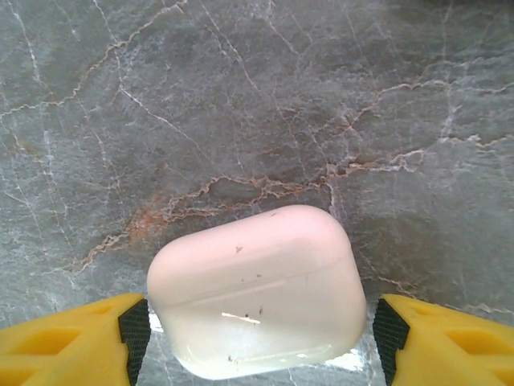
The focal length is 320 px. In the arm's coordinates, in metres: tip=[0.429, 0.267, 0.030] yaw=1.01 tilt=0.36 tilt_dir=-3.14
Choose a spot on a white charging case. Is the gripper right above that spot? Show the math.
White charging case: pixel (257, 289)
Spot straight below the gripper: (261, 308)
Gap right in the image ≈ 0.002 m
Gap up in the image ≈ 0.010 m
Image right, in the arm's axes = (cos(yaw), sin(yaw)) = (cos(1.01), sin(1.01)) = (0.532, 0.847)
Image up, in the arm's axes = (-sin(yaw), cos(yaw)) = (-0.847, 0.532)
Move = gap right × image right + gap up × image up = 0.002 × (0.532, 0.847) + 0.010 × (-0.847, 0.532) = (-0.007, 0.007) m
Goal = tip + move = (0.429, 0.267) + (-0.007, 0.007) = (0.422, 0.274) m
Distance to move = √((-0.007)² + 0.007²) = 0.010 m
Lined up (within 0.02 m)? 0.010 < 0.02, so yes
